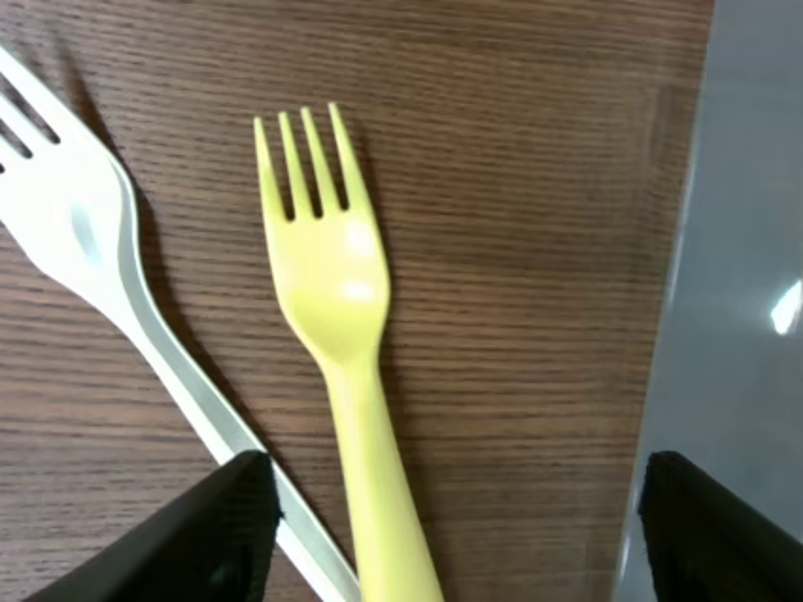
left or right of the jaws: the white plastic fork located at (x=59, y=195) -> left
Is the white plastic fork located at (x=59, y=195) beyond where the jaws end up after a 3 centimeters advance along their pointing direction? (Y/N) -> Y
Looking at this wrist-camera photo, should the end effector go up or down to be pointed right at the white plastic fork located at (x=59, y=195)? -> up
